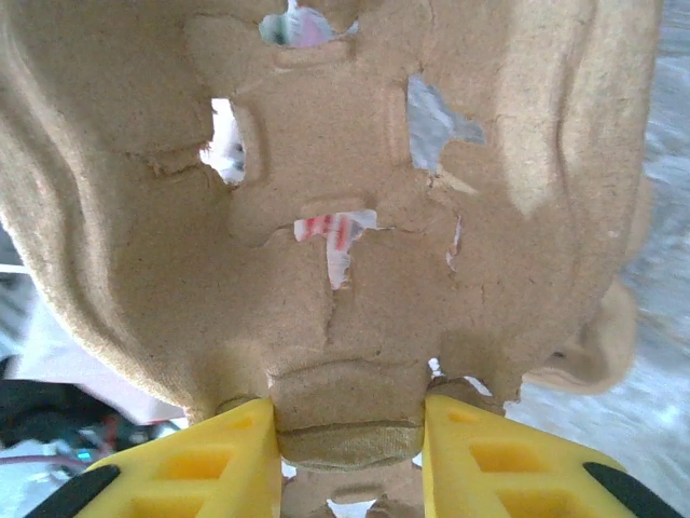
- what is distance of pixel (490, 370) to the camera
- Approximately 9.5 centimeters.
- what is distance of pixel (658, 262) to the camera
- Approximately 39.7 centimeters.
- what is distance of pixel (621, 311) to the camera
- Approximately 34.1 centimeters.
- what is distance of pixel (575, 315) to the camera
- Approximately 8.4 centimeters.
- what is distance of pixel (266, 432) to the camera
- Approximately 7.6 centimeters.
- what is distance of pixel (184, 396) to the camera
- Approximately 8.8 centimeters.
